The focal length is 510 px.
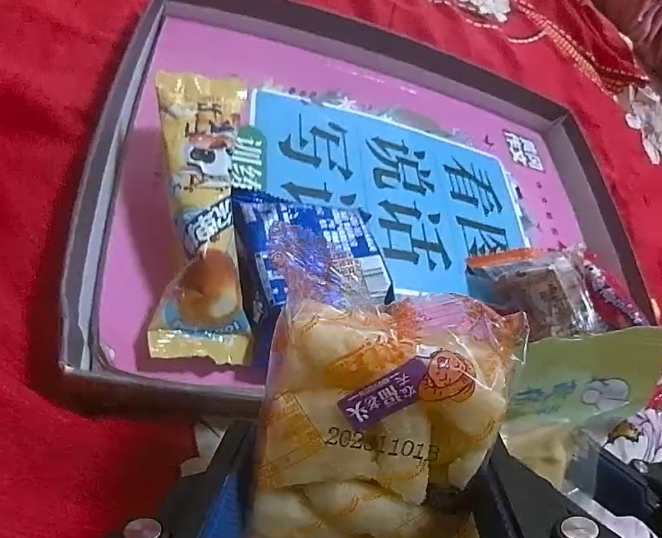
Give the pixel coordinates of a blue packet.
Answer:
[295, 248]

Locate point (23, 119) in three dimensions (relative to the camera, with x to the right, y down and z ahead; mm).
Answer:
(-132, -65, 181)

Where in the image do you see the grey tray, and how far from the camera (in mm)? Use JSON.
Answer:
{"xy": [85, 223], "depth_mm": 159}

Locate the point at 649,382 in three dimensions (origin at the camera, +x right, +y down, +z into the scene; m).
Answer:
(0.107, 0.037, 0.144)

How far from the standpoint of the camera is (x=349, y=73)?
0.973 feet

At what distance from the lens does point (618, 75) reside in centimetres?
47.8

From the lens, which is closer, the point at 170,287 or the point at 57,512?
the point at 57,512

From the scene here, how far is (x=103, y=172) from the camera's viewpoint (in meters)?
0.177

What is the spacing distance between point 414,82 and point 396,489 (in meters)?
0.286

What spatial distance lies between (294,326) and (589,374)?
0.343 ft

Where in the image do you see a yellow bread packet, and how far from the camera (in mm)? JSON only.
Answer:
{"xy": [200, 199], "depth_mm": 171}

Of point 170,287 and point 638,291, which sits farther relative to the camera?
point 638,291

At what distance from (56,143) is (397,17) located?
264mm

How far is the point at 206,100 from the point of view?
0.636 ft

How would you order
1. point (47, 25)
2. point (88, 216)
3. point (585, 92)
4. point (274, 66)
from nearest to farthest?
1. point (88, 216)
2. point (47, 25)
3. point (274, 66)
4. point (585, 92)

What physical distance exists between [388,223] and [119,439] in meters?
0.158

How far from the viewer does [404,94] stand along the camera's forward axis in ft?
1.018

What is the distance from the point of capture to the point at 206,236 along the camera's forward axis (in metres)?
0.166

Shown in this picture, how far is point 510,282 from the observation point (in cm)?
23.4

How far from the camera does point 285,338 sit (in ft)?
0.310
